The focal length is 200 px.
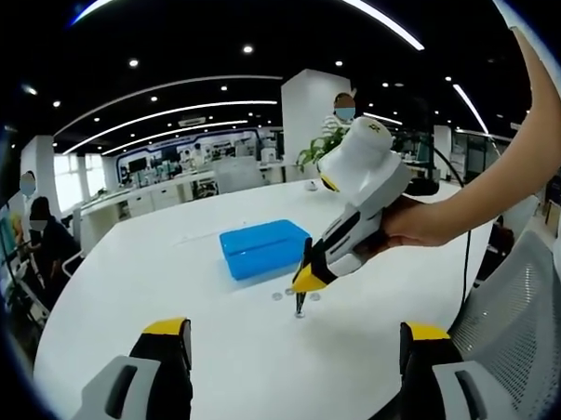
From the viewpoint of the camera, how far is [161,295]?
29.9 cm

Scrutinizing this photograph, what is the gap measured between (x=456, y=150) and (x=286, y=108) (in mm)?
4754

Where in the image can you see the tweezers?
[300,303]

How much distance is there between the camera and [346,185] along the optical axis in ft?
0.52

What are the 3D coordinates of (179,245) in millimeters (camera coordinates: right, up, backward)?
(-296, -97, -508)

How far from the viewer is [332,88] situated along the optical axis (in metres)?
2.84

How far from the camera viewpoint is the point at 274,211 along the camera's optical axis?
72.1cm

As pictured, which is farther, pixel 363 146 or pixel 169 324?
pixel 363 146

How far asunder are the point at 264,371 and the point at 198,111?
212.27 inches

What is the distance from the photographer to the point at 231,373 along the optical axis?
0.531ft

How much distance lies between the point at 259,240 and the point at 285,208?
1.005 ft

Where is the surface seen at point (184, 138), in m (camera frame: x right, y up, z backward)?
(-2.561, 1.921, -4.538)

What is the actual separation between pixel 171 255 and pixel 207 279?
17.8 centimetres

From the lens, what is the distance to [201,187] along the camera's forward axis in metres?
4.39

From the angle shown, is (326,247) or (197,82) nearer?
(326,247)

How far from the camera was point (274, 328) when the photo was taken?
22.8cm

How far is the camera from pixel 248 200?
0.92 m

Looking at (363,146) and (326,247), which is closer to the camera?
(363,146)
